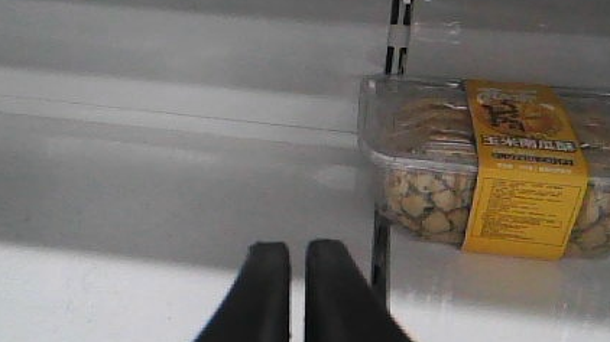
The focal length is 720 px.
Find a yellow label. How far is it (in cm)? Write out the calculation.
Location: (519, 166)
Endpoints: (479, 169), (587, 171)
Apparent size = sqrt((587 - 479)^2 + (171 - 169)^2) = 108 px
True size: about 7.3 cm
Depth = focal length * true size / apparent size = 720 * 7.3 / 108 = 48.7 cm
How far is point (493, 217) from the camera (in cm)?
52.4
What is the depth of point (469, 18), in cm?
62.2
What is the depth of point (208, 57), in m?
0.679
